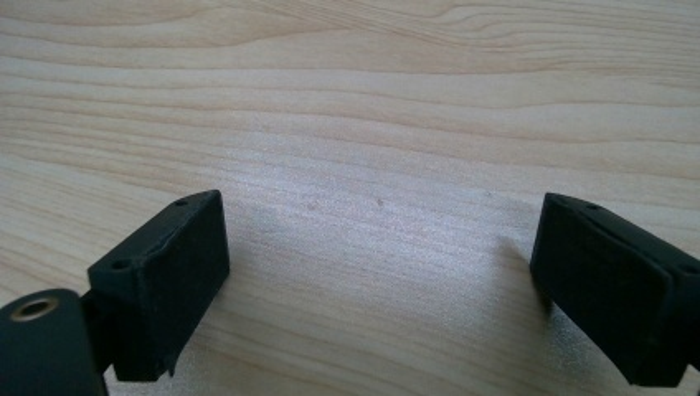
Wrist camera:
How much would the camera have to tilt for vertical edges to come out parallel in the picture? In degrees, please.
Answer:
64
